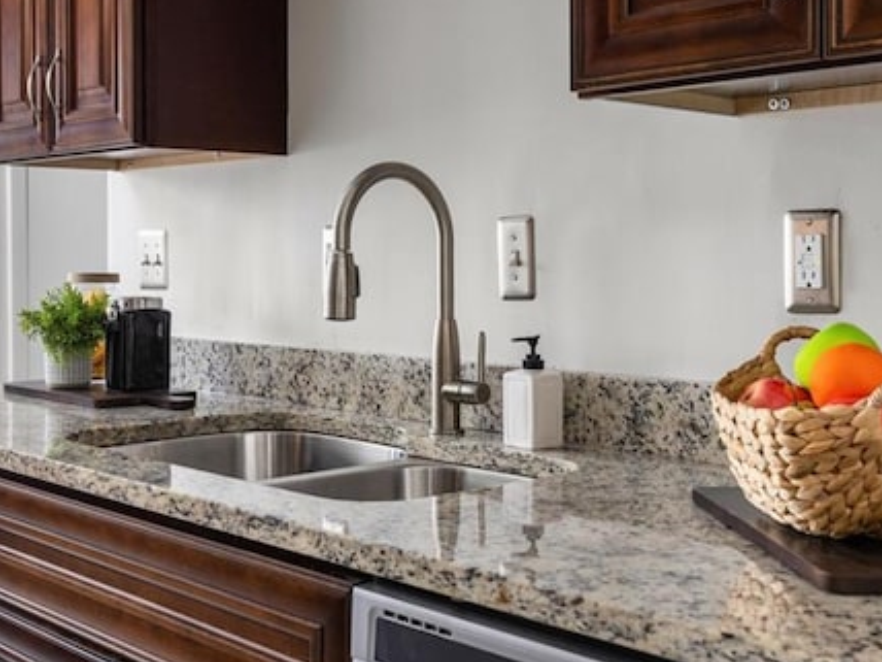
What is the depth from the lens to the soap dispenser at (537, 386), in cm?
182.0
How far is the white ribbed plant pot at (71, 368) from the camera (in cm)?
249.2
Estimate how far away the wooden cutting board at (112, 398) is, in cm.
232.4
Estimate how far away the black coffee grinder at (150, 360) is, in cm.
243.6
